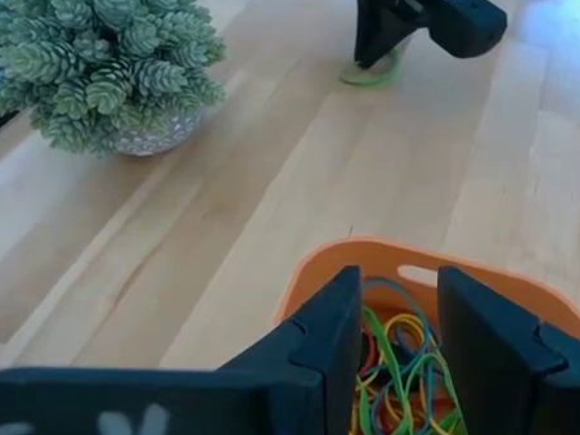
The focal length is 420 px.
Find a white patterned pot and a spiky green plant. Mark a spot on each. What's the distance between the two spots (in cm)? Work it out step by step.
White patterned pot: at (140, 143), depth ≈ 30.7 cm
Spiky green plant: at (100, 46), depth ≈ 24.0 cm
Offset in the image plane ≈ 4.6 cm
Depth offset = 30.7 − 24.0 = 6.7 cm
Distance = √(offset in the image plane² + depth offset²) = √(4.6² + 6.7²) = 8.1 cm
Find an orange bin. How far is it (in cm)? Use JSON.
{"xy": [383, 258], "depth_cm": 21.8}
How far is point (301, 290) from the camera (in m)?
0.200
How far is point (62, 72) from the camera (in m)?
0.235
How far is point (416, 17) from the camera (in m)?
0.338
